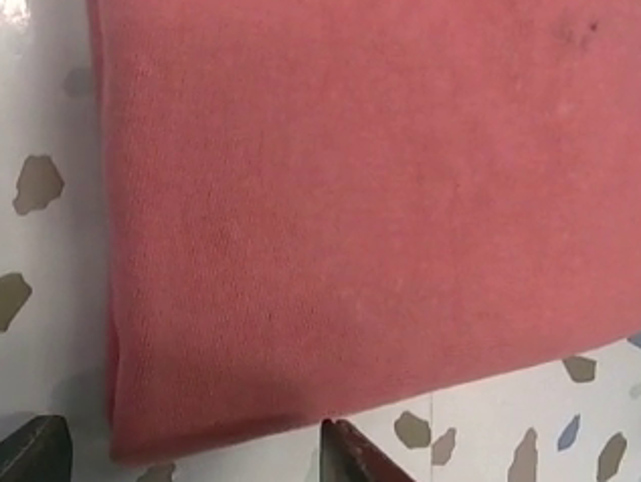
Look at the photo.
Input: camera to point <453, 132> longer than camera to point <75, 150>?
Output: yes
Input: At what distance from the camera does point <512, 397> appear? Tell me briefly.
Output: I'd estimate 8.6 inches.
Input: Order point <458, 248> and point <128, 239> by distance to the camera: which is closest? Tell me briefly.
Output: Point <128, 239> is closer to the camera.
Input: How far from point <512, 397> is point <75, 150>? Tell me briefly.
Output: Around 5.4 inches, point to point.
